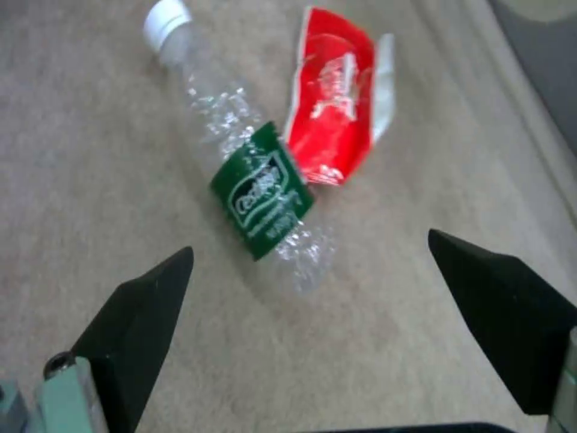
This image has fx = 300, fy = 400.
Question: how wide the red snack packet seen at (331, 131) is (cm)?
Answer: ~9.3 cm.

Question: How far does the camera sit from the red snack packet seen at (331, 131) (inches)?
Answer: ~10.6 in.

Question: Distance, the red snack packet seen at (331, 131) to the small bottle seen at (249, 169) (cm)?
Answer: ~10.5 cm.

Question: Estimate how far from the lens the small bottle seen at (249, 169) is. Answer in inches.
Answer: ~7.7 in.

